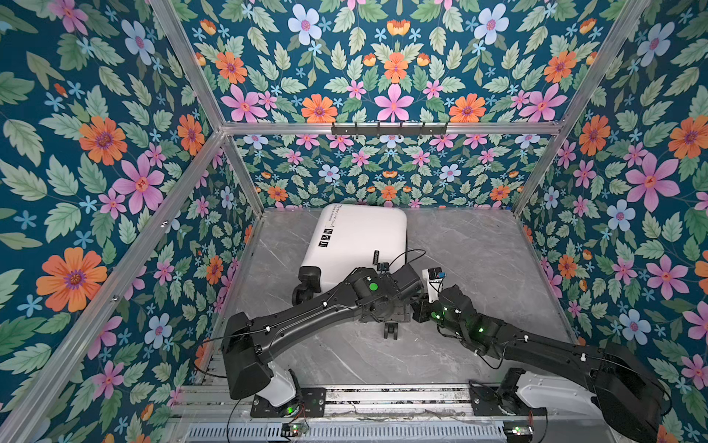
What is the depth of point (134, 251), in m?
0.606
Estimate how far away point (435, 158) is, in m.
1.065
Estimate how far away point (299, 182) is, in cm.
114.1
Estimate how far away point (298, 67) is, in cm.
80.4
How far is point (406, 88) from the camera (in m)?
0.859
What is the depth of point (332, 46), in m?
0.762
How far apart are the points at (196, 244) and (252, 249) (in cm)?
25.6
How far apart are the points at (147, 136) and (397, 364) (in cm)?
90.9
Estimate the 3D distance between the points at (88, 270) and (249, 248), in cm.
60.4
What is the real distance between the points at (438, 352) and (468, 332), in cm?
26.7
